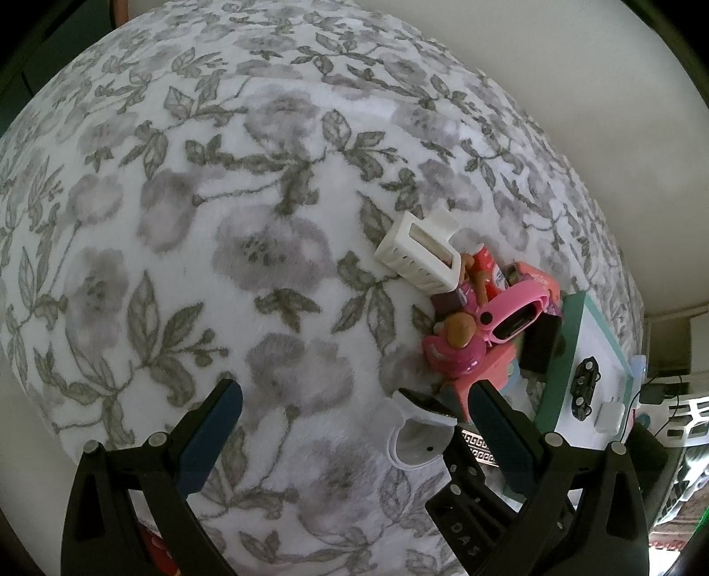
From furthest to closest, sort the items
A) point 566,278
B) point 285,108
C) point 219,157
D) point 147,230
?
1. point 566,278
2. point 285,108
3. point 219,157
4. point 147,230

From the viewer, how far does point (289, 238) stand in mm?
166

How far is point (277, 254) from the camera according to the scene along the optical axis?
16.3 cm

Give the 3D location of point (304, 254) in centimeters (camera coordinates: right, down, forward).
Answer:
(-3.1, -3.2, 16.8)

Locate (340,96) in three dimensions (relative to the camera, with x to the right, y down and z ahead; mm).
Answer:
(-11, -184, 190)

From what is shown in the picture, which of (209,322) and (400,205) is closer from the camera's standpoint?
(209,322)

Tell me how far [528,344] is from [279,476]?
0.213 m

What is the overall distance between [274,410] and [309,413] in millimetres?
21

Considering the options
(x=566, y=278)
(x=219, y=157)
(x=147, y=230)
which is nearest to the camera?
(x=147, y=230)

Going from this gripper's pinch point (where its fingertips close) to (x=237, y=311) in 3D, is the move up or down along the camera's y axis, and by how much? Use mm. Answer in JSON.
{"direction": "up", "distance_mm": 31}

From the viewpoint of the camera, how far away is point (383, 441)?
0.490 feet

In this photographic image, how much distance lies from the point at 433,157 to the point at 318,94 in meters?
0.120

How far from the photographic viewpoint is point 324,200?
178 millimetres

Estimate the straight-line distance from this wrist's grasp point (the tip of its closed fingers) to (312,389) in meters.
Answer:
0.039

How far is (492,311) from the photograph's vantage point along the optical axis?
6.26 inches

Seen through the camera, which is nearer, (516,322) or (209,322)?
(209,322)

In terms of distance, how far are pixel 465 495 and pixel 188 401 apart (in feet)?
0.534

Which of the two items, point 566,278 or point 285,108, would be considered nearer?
point 285,108

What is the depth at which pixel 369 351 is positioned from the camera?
171 mm

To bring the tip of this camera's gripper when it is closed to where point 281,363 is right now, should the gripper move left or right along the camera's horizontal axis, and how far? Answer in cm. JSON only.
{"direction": "left", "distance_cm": 4.2}

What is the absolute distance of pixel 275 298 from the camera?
159 mm

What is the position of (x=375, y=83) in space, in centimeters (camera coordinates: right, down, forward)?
(2.3, -23.1, 21.5)

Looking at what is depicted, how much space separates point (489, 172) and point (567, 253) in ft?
0.500

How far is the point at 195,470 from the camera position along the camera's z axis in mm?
62

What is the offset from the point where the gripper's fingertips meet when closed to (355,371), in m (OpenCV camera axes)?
(0.001, 0.007, 0.036)

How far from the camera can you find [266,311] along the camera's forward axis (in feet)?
0.512

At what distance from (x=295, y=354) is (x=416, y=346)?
0.267ft
